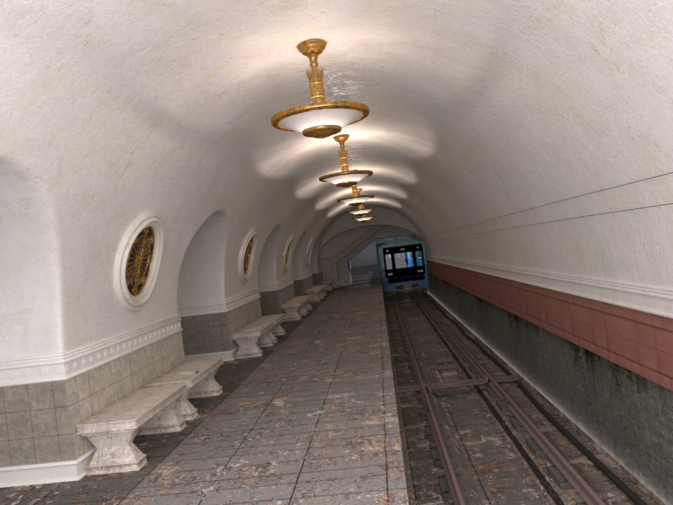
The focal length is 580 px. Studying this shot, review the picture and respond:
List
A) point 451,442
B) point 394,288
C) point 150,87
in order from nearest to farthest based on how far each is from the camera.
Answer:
point 150,87, point 451,442, point 394,288

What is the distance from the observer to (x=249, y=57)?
584cm

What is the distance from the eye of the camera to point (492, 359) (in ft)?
43.7

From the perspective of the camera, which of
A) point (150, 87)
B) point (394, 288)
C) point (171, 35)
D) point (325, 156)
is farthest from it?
point (394, 288)

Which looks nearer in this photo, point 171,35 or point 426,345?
point 171,35

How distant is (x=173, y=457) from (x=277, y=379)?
3390 mm

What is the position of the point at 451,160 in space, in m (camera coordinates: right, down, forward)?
(2.08, -1.67, 10.55)

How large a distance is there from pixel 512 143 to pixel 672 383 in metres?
3.37

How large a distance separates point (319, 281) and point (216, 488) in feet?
80.8

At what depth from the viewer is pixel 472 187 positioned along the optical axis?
11150mm

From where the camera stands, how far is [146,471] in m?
5.64

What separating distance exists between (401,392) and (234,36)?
321 inches

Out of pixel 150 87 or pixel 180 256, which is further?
pixel 180 256

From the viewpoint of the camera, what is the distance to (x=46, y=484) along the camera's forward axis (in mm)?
5581

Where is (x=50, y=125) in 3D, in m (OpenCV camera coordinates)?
(-2.21, -0.98, 4.51)

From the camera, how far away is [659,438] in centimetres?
580

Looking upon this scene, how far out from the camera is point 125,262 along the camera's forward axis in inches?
265

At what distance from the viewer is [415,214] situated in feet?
78.6

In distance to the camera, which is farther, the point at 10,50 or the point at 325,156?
the point at 325,156

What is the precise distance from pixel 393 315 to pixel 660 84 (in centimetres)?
2109

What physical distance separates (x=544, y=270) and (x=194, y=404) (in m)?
5.48

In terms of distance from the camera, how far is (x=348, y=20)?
5373mm

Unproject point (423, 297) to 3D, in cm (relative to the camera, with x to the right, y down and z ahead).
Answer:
(463, 239, 3097)
